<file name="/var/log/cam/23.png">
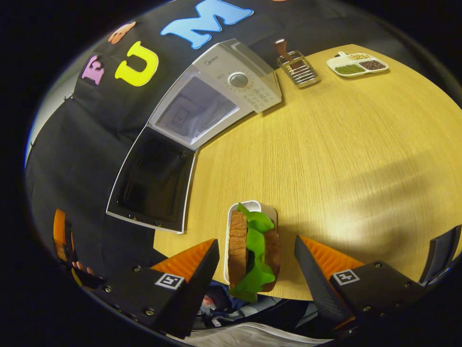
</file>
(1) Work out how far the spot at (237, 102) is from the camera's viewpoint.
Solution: ~0.374 meters.
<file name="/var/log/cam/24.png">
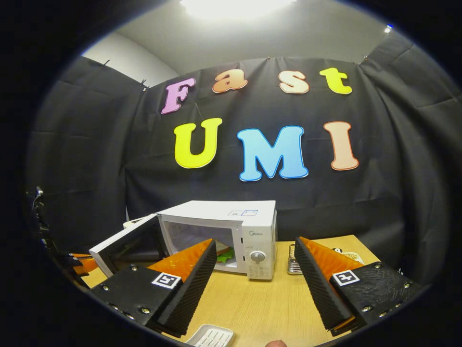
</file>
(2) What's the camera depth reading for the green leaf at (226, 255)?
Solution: ~0.473 meters.
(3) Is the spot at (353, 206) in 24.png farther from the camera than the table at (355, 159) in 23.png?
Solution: Yes.
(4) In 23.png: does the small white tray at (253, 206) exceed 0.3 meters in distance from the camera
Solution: No.
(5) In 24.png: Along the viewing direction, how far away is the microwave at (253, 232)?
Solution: ~0.360 meters.
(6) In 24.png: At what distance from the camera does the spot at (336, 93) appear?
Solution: ~0.651 meters.
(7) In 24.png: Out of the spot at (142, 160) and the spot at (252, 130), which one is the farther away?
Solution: The spot at (142, 160).
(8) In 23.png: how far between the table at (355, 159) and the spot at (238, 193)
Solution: ~0.236 meters.
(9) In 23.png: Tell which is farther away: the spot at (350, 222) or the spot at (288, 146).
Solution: The spot at (288, 146).
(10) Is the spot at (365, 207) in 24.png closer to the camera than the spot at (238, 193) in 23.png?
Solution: No.
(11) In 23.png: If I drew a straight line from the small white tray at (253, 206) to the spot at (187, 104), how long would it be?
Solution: ~0.375 meters.
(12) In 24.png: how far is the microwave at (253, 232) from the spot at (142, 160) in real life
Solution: ~0.941 meters.
